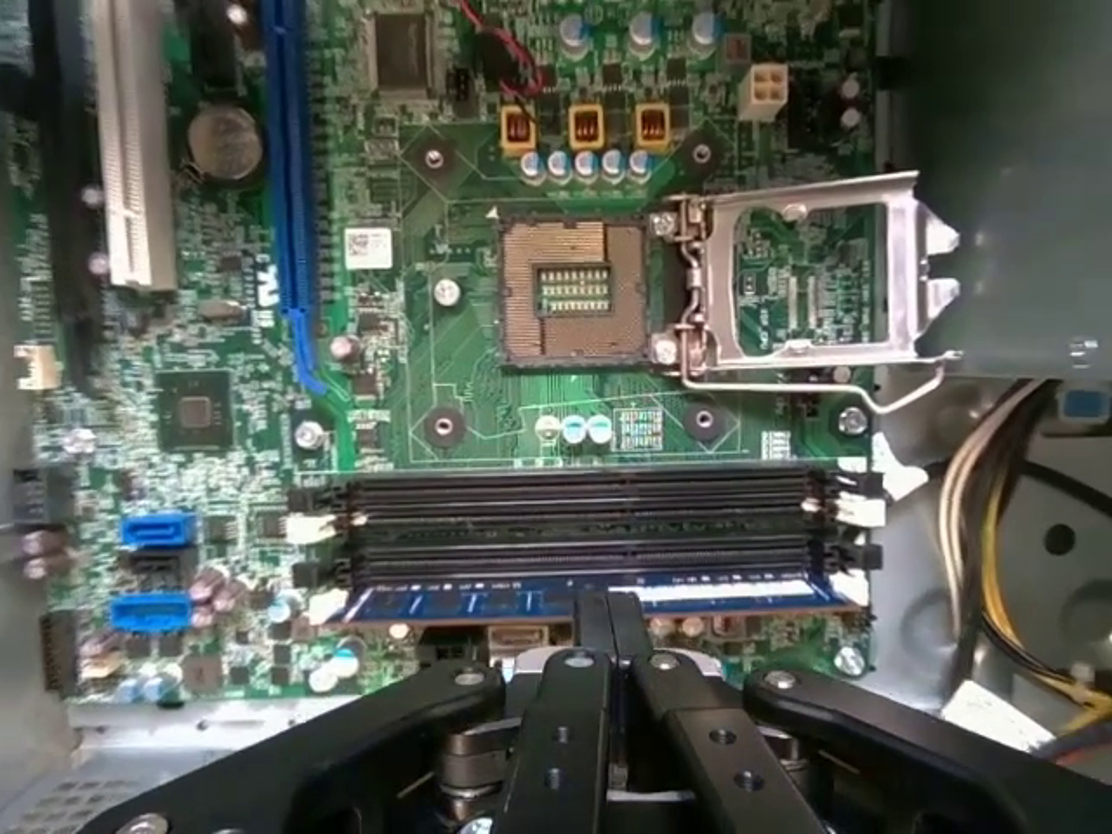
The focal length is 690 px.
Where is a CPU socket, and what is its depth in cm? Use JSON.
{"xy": [565, 287], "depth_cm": 19.4}
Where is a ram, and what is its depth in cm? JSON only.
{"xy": [471, 602], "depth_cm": 18.5}
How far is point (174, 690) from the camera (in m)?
0.205
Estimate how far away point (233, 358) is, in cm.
19.6
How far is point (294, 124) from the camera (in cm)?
18.4
